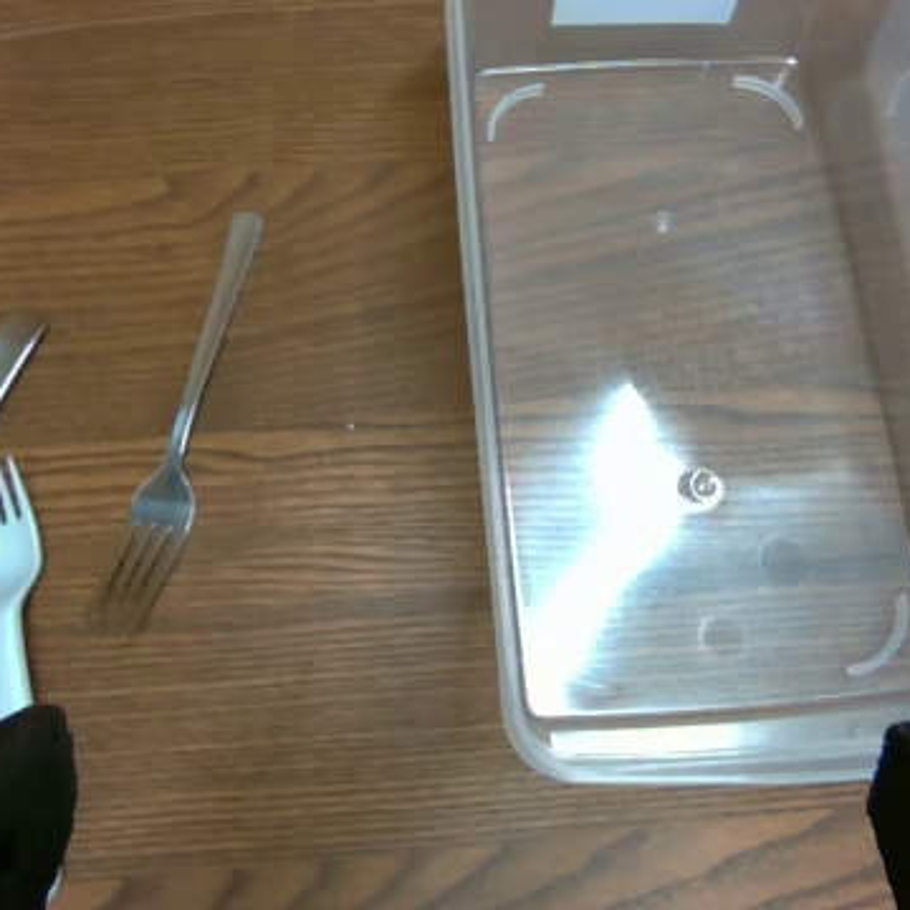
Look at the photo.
If the thin metal utensil at (163, 501) and the silver handle at (16, 337) swapped places, would the thin metal utensil at (163, 501) end up farther right in the picture? -> no
If you trim the photo inward from its right edge, which gets cut off first, the silver handle at (16, 337) or the thin metal utensil at (163, 501)? -> the thin metal utensil
If the picture loses rows of pixels from its bottom, does the silver handle at (16, 337) outlast the thin metal utensil at (163, 501)? -> yes
If the photo were a map with north at the top, would the thin metal utensil at (163, 501) be south of the silver handle at (16, 337)? -> yes
